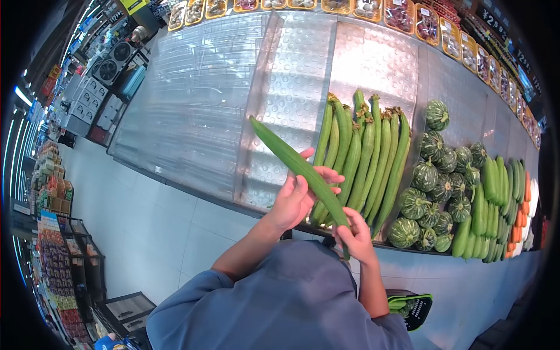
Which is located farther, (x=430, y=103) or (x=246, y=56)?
(x=246, y=56)

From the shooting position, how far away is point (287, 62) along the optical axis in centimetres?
54.3

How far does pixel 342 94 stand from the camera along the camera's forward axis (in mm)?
531

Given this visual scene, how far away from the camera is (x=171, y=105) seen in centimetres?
69.7

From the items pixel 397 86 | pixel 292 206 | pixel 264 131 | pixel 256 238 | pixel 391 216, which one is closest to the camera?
pixel 264 131

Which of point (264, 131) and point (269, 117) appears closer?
point (264, 131)

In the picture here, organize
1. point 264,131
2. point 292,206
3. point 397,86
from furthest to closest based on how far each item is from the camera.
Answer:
point 397,86 → point 292,206 → point 264,131

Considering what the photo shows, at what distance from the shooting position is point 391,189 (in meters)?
0.516

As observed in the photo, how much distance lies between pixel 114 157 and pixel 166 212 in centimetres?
93.9

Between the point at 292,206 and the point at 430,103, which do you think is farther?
the point at 430,103

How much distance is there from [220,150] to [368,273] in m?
0.641

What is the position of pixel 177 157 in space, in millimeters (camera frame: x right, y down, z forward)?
(-474, -79, 743)

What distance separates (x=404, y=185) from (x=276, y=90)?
0.564m

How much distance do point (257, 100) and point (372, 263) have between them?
2.038 feet

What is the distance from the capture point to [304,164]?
0.965 feet

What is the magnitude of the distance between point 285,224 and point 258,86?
48.4 cm

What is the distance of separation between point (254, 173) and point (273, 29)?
565mm

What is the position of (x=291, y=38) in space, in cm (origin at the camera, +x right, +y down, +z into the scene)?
(4.5, -49.0, 51.0)

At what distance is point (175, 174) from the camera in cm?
77.2

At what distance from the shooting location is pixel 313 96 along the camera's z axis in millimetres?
563

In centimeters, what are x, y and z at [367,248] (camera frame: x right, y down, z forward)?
(19.8, 16.4, 34.1)

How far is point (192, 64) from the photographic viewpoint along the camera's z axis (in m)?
0.613

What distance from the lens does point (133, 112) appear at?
825mm
